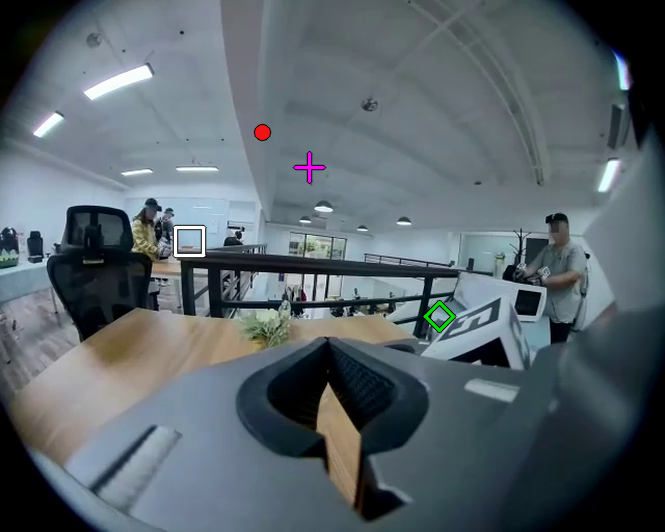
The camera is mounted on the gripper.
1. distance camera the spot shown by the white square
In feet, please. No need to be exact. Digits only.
12
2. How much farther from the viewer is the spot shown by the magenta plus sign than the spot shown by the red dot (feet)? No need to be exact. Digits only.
11
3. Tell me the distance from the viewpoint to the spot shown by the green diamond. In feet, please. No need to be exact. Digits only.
3
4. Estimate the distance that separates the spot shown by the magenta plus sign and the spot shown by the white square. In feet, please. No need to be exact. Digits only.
14
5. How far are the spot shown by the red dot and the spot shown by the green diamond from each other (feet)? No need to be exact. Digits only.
8
